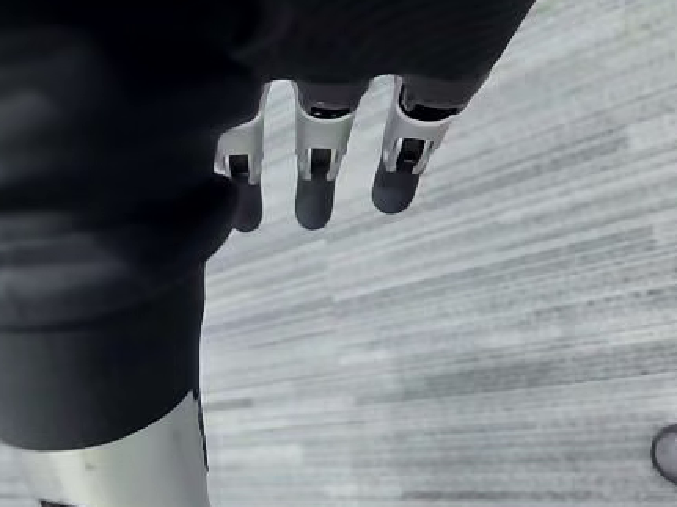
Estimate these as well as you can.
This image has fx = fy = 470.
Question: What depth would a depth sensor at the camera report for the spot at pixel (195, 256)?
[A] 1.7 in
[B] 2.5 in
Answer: [B] 2.5 in

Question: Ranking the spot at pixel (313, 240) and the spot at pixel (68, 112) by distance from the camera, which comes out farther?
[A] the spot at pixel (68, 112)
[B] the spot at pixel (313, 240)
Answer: [B] the spot at pixel (313, 240)

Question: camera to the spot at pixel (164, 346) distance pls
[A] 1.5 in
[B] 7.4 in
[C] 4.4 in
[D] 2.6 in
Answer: [D] 2.6 in

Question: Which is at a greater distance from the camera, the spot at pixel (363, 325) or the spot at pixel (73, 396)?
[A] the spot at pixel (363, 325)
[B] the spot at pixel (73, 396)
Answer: [A] the spot at pixel (363, 325)

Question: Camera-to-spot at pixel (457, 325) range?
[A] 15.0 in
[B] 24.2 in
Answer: [B] 24.2 in

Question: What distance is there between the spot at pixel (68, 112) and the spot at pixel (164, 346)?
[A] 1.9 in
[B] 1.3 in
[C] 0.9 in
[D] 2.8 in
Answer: [B] 1.3 in

